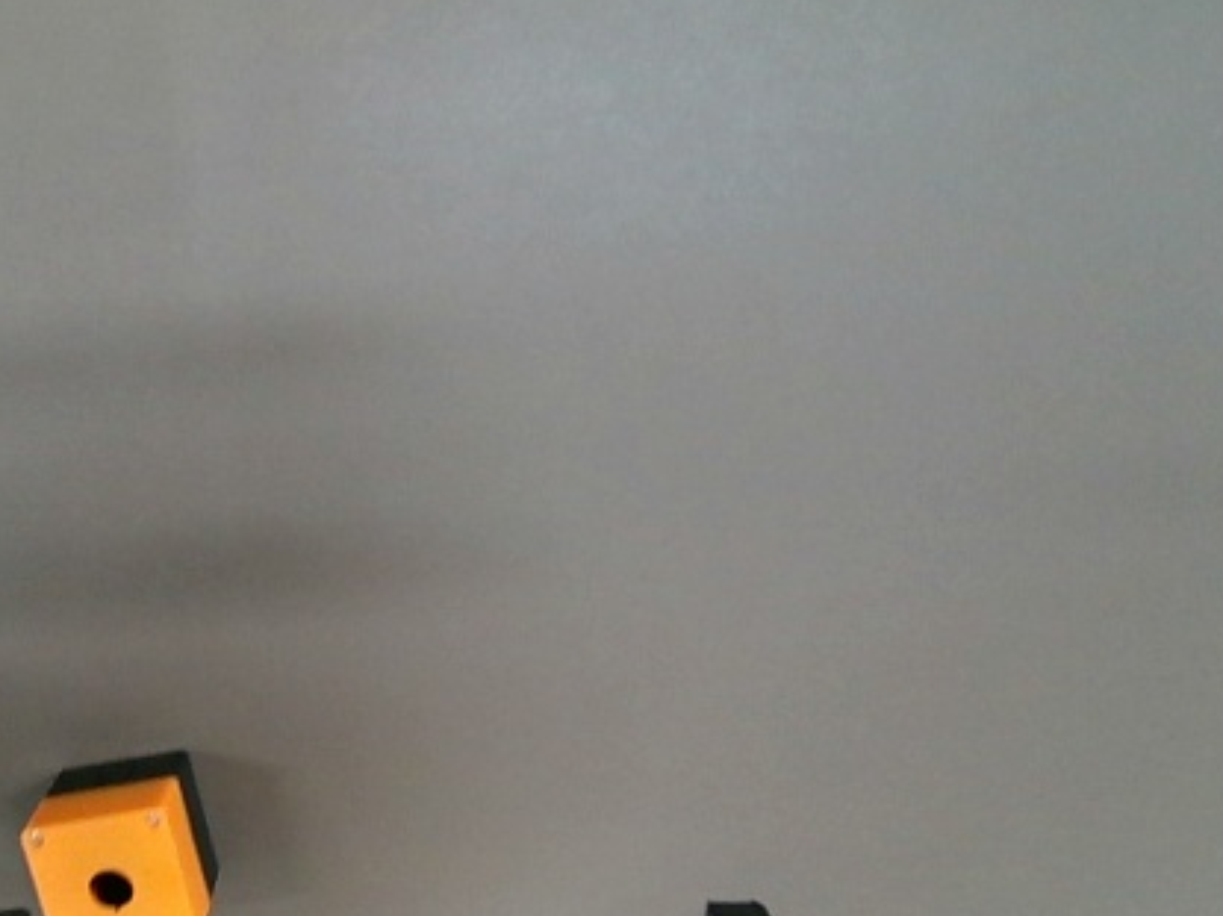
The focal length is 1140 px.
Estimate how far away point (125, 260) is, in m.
0.541
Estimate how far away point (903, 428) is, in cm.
57.0
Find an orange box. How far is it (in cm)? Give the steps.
Location: (122, 858)
Edges: (34, 877), (211, 842)
Size in the image = √((211 - 34)² + (877 - 842)²) = 180 px
Real size ≈ 8.8 cm
Distance from the camera = focal length × real size / size in the image = 1140 × 8.8 / 180 = 55.7 cm
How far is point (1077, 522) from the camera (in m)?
0.585
